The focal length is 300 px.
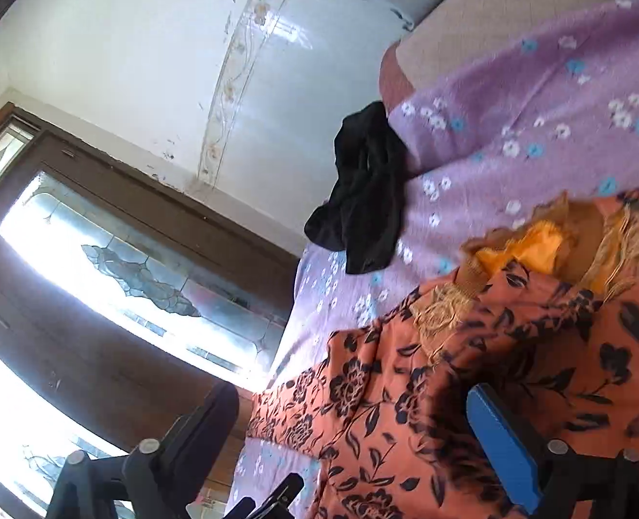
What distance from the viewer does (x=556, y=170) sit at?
22.3 cm

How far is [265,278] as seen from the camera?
1.21m

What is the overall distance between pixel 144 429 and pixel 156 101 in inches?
46.49

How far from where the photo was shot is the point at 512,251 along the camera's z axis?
0.23 metres

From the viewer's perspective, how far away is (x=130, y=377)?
817 mm

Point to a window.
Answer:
(126,267)

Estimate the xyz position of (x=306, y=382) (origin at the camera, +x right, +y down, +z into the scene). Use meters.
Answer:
(-0.026, 0.214, 0.489)

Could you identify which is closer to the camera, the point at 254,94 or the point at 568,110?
the point at 568,110

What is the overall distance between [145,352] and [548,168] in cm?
114.2

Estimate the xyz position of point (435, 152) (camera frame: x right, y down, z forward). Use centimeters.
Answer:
(18.3, -18.0, 44.0)

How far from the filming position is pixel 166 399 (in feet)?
2.77

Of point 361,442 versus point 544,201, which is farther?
point 361,442

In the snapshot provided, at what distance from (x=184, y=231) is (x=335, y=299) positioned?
83.6 centimetres

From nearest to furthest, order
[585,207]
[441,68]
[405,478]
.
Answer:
[585,207], [405,478], [441,68]

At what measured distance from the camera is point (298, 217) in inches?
48.89

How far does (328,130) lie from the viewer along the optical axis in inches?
33.01

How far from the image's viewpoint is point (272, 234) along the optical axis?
1.28m

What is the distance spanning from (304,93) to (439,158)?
1.638 ft
